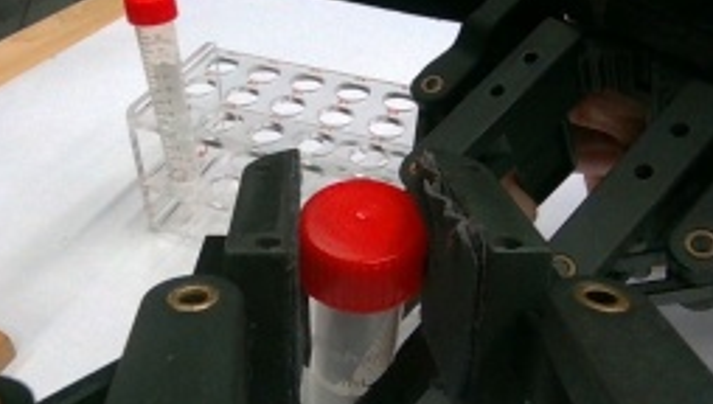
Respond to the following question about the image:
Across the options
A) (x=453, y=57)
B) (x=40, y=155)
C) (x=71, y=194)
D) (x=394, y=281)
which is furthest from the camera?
(x=40, y=155)

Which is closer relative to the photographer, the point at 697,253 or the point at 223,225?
the point at 697,253

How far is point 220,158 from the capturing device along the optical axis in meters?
0.277

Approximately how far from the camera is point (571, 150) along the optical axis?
0.543ft

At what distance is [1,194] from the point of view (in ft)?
1.085

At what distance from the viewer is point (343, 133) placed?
0.897 ft

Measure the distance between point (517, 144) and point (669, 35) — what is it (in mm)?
37

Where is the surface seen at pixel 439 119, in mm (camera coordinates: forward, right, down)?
(143, 19, -19)

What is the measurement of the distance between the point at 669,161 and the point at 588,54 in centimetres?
3.9

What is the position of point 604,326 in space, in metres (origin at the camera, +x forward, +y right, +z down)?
(0.068, 0.027, 0.013)

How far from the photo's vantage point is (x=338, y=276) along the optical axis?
9.8 centimetres

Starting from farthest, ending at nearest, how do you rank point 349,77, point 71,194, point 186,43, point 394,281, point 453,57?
point 186,43 > point 71,194 > point 349,77 > point 453,57 > point 394,281

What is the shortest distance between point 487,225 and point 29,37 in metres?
0.561

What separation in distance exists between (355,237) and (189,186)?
0.219 metres

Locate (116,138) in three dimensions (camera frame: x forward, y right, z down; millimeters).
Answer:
(377, -154, -41)

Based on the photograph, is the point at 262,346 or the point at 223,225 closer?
the point at 262,346

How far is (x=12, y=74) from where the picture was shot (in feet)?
1.544

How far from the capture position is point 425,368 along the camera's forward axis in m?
0.112

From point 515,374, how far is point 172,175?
245 mm

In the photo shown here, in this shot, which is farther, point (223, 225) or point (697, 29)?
point (223, 225)

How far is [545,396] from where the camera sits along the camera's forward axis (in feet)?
0.245

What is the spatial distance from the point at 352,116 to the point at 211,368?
23.4 cm

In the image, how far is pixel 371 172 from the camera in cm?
25.5
